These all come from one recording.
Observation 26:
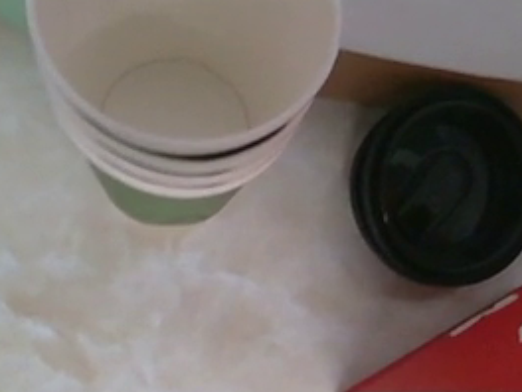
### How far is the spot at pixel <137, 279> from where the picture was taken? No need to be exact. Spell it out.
three hundred fifty-four millimetres

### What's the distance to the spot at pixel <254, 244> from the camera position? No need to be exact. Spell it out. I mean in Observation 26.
three hundred sixty-six millimetres

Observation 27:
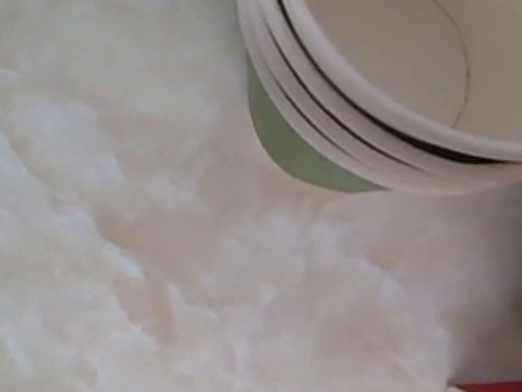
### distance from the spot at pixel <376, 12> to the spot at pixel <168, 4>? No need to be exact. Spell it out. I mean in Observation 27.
eighty-five millimetres

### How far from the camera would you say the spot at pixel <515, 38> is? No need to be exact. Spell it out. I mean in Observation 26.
three hundred seventy-two millimetres

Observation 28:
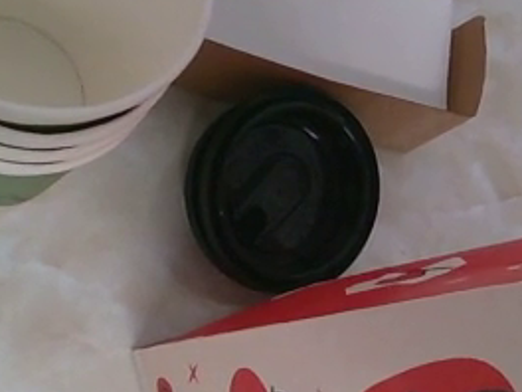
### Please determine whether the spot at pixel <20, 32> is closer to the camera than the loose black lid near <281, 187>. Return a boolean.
true

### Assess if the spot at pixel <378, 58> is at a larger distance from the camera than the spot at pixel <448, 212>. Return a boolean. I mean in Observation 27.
false

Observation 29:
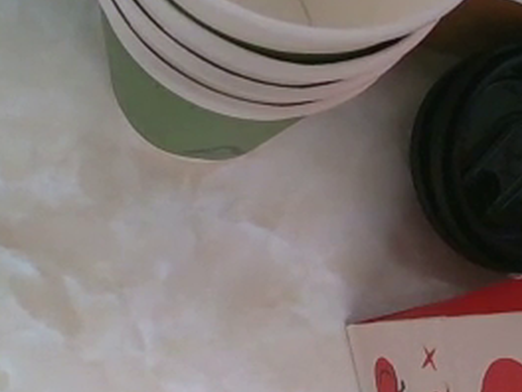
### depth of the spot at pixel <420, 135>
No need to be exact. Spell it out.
two hundred ninety-seven millimetres

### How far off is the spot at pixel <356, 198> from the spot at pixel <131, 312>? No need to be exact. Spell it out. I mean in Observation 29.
ninety-eight millimetres

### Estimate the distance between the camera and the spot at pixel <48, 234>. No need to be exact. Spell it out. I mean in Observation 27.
two hundred seventy millimetres

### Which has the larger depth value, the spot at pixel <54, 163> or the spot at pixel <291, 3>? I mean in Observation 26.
the spot at pixel <54, 163>

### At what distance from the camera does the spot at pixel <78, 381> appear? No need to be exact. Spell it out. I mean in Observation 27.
two hundred sixty-five millimetres

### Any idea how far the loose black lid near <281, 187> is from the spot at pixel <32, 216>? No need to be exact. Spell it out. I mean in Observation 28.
one hundred nine millimetres

